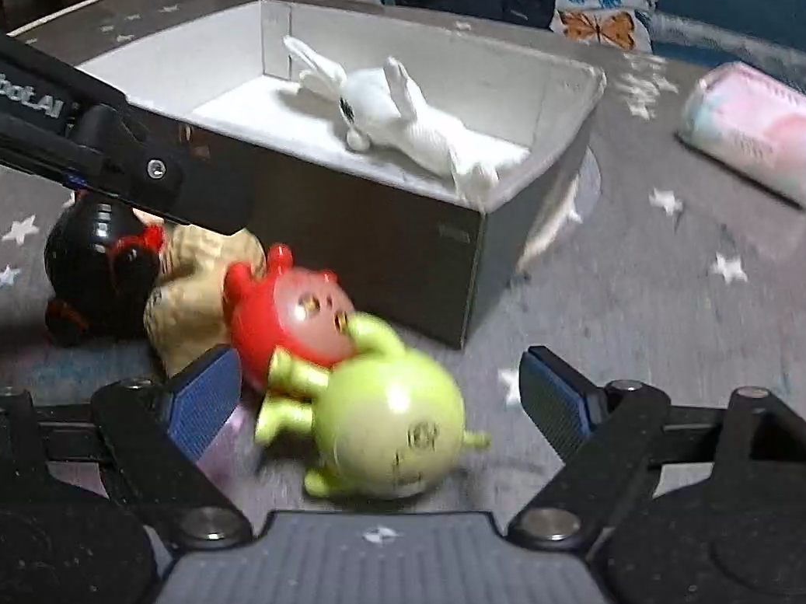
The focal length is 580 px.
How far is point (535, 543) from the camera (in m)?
0.054
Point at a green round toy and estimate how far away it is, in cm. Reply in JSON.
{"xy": [385, 418], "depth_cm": 15.7}
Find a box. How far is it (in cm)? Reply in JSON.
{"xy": [424, 260], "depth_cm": 22.5}
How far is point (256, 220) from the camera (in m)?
0.273
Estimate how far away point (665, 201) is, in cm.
33.1
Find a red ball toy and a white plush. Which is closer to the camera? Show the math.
Red ball toy: at (294, 309), depth ≈ 19.3 cm
White plush: at (385, 109), depth ≈ 34.6 cm
Compare the depths: 19.3 < 34.6
Closer to the camera: red ball toy
